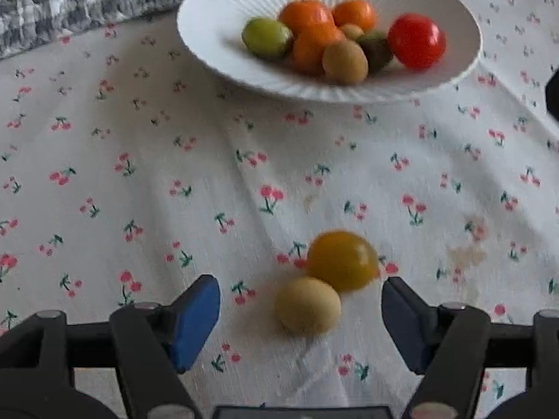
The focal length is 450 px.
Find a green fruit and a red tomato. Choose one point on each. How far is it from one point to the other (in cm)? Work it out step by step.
Green fruit: pixel (265, 38), depth ≈ 27.9 cm
Red tomato: pixel (419, 43), depth ≈ 26.0 cm
Gap across the image ≈ 9.6 cm
Depth gap = 27.9 - 26.0 = 1.9 cm
Total distance = √(gap across the image² + depth gap²) = √(9.6² + 1.9²) = 9.8 cm
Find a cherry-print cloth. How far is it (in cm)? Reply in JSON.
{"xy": [89, 173], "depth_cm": 24.3}
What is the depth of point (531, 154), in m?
0.264
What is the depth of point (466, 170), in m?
0.252
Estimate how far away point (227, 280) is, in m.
0.202
